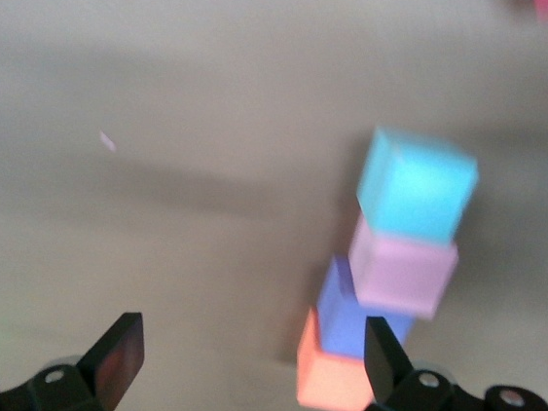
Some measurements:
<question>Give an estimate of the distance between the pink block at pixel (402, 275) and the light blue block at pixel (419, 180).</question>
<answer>Approx. 74 millimetres.</answer>
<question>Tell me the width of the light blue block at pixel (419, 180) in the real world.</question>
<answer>Approx. 83 millimetres.</answer>
